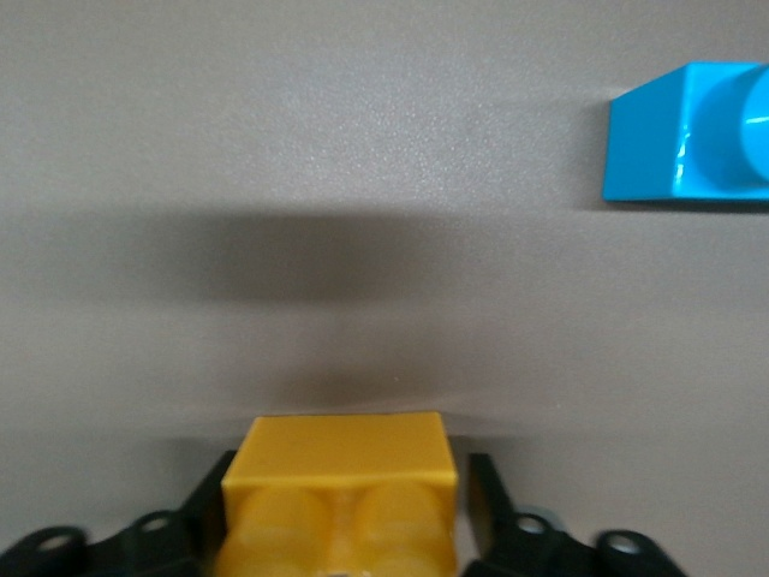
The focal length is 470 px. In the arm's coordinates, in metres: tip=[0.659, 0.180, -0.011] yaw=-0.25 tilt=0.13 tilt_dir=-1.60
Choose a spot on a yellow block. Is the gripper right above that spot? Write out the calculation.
Yellow block: pixel (341, 498)
Spot straight below the gripper: (359, 469)
Gap right in the image ≈ -0.003 m
Gap up in the image ≈ 0.018 m, ignoring height (the point only appears below the landing spot because of the viewpoint)
Image right, in the arm's axes = (cos(yaw), sin(yaw)) = (cos(-0.25), sin(-0.25)) = (0.969, -0.247)
Image up, in the arm's axes = (-sin(yaw), cos(yaw)) = (0.247, 0.969)
Move = gap right × image right + gap up × image up = -0.003 × (0.969, -0.247) + 0.018 × (0.247, 0.969) = (0.002, 0.018) m
New position = tip + move = (0.659, 0.180) + (0.002, 0.018) = (0.661, 0.198) m
Length of the move = √(0.002² + 0.018²) = 0.018 m
Lined up (within 0.02 m)? 0.018 < 0.02, so yes
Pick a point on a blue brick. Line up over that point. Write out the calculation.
Blue brick: pixel (690, 134)
Spot straight below the gripper: (359, 469)
Gap right in the image ≈ 0.081 m
Gap up in the image ≈ 0.107 m
Image right, in the arm's axes = (cos(yaw), sin(yaw)) = (cos(-0.25), sin(-0.25)) = (0.969, -0.247)
Image up, in the arm's axes = (-sin(yaw), cos(yaw)) = (0.247, 0.969)
Move = gap right × image right + gap up × image up = 0.081 × (0.969, -0.247) + 0.107 × (0.247, 0.969) = (0.105, 0.084) m
New position = tip + move = (0.659, 0.180) + (0.105, 0.084) = (0.764, 0.264) m
Length of the move = √(0.105² + 0.084²) = 0.134 m
Lined up before the move (within 0.02 m)? 0.134 ≥ 0.02, so no
